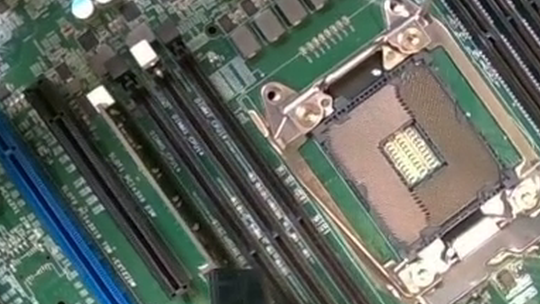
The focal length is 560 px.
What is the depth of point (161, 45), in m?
0.200
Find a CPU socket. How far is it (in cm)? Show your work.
Pixel: (405, 160)
Edges: (328, 218), (497, 95)
Size in pixels = √((497 − 328)² + (218 − 95)²) = 209 px
Physical size ≈ 7.8 cm
Depth = focal length × physical size / size in pixels = 560 × 7.8 / 209 = 20.9 cm
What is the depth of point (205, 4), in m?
0.206
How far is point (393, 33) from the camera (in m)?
0.201
